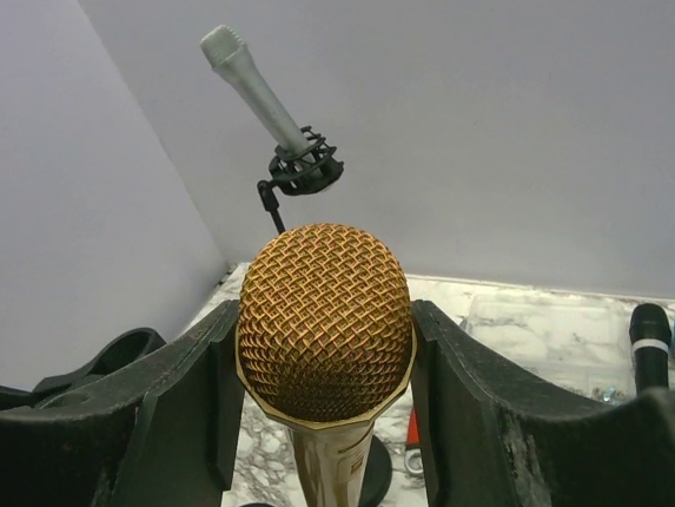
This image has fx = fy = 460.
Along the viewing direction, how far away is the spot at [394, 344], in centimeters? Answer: About 10.5 centimeters.
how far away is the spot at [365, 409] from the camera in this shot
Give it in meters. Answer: About 0.107 meters.
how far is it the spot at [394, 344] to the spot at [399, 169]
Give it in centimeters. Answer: About 60.5 centimeters.
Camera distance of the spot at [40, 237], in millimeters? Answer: About 680 millimeters.
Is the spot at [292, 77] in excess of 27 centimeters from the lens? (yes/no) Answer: Yes.
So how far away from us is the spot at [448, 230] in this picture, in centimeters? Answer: About 72.5 centimeters.
